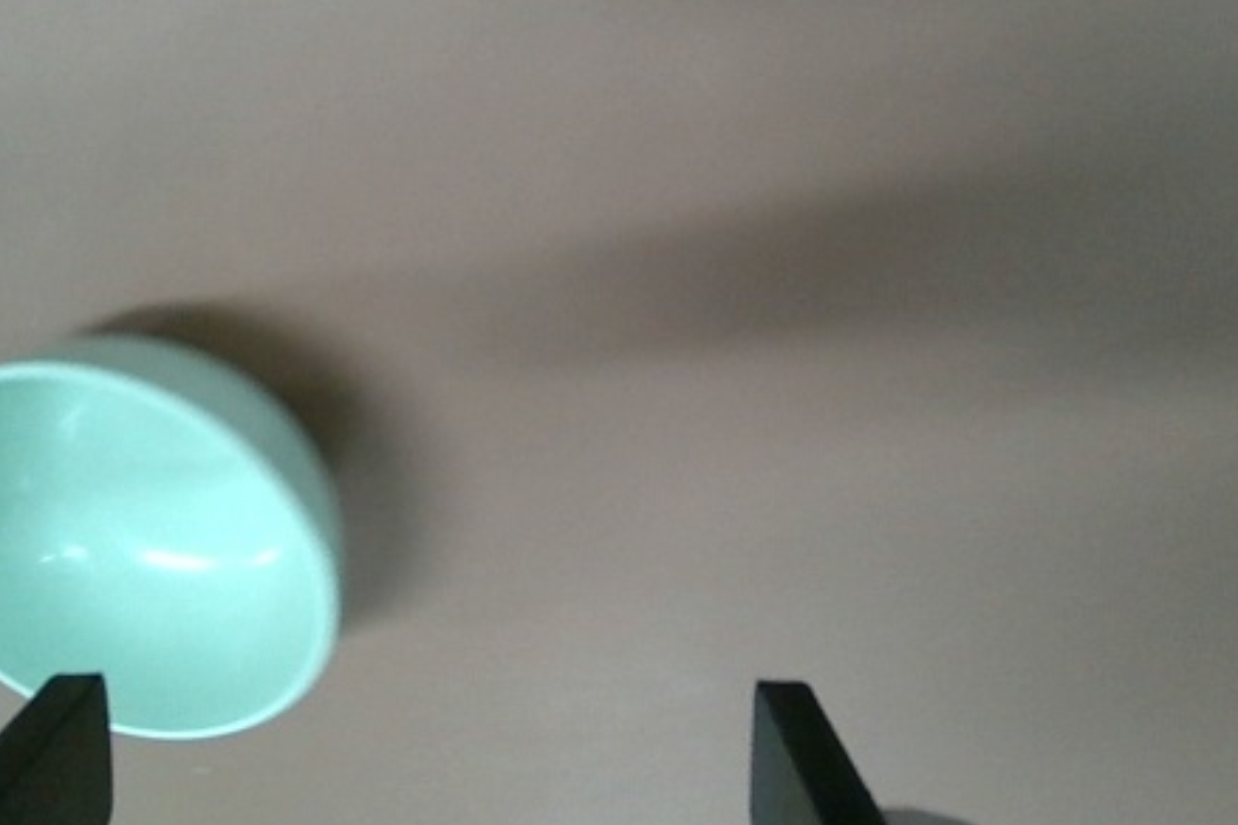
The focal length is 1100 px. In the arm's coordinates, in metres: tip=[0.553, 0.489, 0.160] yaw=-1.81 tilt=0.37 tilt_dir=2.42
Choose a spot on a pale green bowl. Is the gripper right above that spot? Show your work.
Pale green bowl: pixel (108, 507)
Where the gripper would land: (568, 289)
Gap right in the picture: about -0.145 m
Gap up in the picture: about -0.081 m
Picture right, in the arm's axes = (cos(yaw), sin(yaw)) = (cos(-1.81), sin(-1.81)) = (-0.237, -0.972)
Picture up, in the arm's axes = (-sin(yaw), cos(yaw)) = (0.972, -0.237)
Move = gap right * picture right + gap up * picture up = -0.145 * (-0.237, -0.972) + (-0.081) * (0.972, -0.237) = (-0.044, 0.160) m
Target = tip + move = (0.553, 0.489) + (-0.044, 0.160) = (0.509, 0.649) m
Length of the move = sqrt((-0.044)^2 + 0.160^2) = 0.166 m
Lined up (within 0.02 m)? 0.166 >= 0.02, so no
